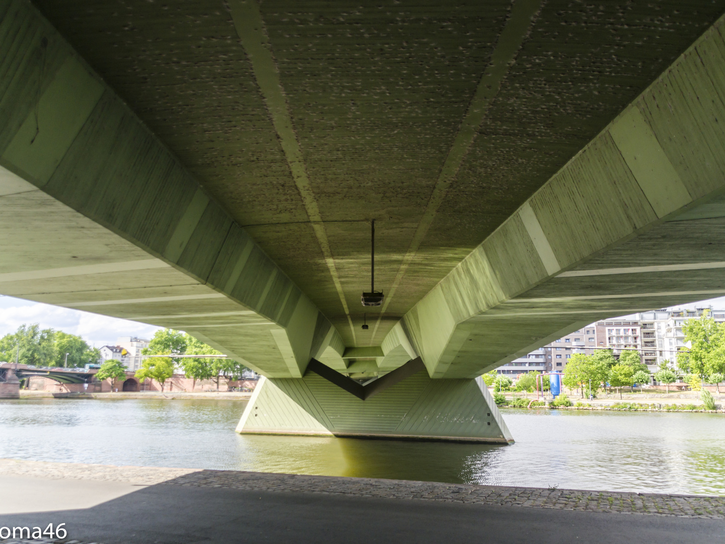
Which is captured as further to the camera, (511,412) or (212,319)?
(511,412)

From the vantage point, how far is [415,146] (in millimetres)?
5882

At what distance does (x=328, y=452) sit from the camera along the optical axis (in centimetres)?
2161

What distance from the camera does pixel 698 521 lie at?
24.6ft

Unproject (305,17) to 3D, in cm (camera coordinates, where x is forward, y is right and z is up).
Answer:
(380, -42, 188)

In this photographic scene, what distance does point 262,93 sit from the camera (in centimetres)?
474

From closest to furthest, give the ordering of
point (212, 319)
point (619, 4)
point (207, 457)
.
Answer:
point (619, 4), point (212, 319), point (207, 457)

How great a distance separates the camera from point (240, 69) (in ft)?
14.3

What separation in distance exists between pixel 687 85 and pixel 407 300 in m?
13.1

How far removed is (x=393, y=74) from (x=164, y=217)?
336 cm

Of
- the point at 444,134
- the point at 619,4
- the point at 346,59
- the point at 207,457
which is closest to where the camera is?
the point at 619,4

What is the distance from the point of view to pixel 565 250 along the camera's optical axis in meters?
6.86

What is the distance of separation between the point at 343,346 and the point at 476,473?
1973cm

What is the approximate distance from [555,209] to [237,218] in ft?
16.0

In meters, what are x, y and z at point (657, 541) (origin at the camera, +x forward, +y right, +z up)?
(6.57, 3.79, -3.47)

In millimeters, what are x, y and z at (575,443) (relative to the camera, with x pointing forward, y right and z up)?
(26377, 10999, -8816)

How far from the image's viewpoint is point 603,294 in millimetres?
9144

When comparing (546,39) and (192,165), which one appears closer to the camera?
(546,39)

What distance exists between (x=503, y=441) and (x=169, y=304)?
62.4 ft

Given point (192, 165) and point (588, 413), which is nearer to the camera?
point (192, 165)

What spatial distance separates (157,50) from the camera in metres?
4.11

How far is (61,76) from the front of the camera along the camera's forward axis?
4036mm

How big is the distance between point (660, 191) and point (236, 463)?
1740cm
